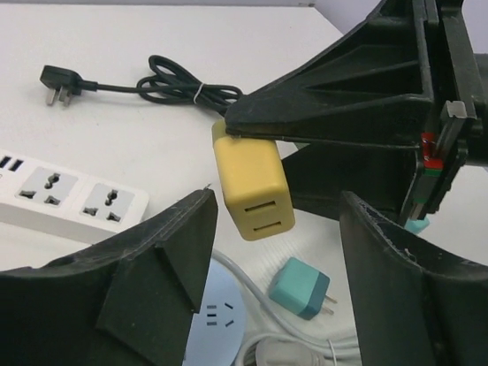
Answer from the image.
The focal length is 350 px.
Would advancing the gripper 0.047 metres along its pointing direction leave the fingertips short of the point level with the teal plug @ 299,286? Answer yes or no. No
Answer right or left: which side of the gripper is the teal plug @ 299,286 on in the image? Right
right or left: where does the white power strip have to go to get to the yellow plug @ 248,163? Right
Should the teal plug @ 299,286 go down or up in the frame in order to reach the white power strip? Up
